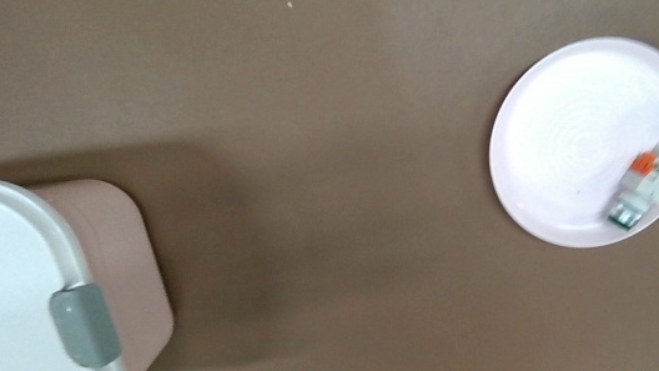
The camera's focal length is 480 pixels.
Q1. Starting from the centre of the picture, which direction leads toward the pink plate at (579, 115), left or right?
A1. right

Q2. In a list sorted by increasing x-coordinate, would an object exactly at the image centre come before or after the pink plate at (579, 115)?
A2. before

Q3. If the grey clip were slid sideways to the nearer side edge of the photo, which edge would it reach, right or left?
A3. left

